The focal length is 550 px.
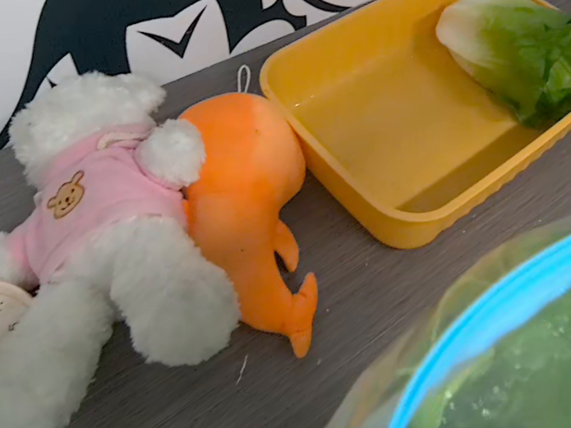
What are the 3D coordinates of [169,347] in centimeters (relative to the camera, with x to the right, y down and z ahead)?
(-6.9, 7.5, 35.5)

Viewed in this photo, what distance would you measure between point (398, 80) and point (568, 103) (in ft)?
0.606

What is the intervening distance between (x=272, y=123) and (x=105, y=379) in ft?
0.758

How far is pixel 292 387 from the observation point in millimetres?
442

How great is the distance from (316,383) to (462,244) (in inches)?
7.18

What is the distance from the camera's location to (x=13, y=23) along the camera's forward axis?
51.9cm

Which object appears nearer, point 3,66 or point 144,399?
point 144,399

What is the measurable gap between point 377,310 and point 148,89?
0.280m

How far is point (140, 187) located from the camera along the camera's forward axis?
17.07 inches

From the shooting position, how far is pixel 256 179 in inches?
18.02

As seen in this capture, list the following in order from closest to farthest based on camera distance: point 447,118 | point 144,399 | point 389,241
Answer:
1. point 144,399
2. point 389,241
3. point 447,118

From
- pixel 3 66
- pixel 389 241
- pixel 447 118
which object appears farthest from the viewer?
pixel 447 118

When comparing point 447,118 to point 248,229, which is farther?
point 447,118

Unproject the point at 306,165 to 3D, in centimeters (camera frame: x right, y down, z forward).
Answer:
(2.3, -4.8, 54.4)

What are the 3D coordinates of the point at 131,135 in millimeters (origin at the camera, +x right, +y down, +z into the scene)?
(-127, -64, 470)

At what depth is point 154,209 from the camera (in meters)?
0.427

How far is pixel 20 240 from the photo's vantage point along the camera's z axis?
460 millimetres

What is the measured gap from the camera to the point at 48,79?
572 millimetres

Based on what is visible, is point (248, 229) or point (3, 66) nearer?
point (248, 229)

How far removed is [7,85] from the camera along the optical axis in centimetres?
55.5

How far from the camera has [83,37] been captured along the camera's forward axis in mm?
563

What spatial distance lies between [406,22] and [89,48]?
360 millimetres

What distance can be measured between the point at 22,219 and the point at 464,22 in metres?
0.484
